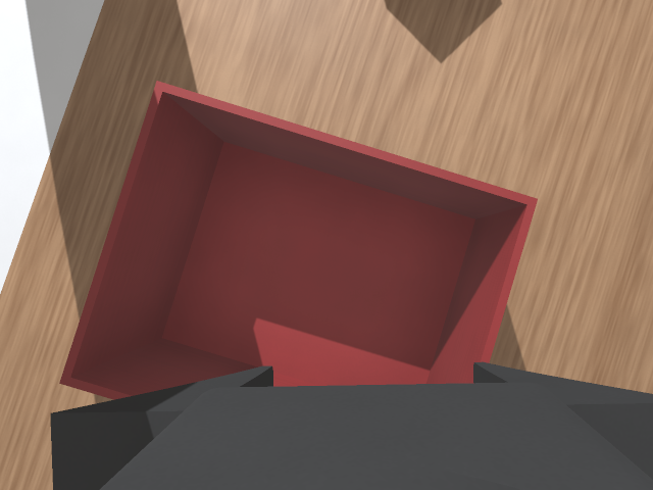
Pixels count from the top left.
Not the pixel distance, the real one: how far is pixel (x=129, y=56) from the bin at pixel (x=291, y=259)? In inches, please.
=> ~5.9 in
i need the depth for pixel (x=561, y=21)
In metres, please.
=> ~0.225 m
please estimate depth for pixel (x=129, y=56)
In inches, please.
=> ~9.7 in
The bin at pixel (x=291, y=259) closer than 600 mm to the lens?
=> Yes
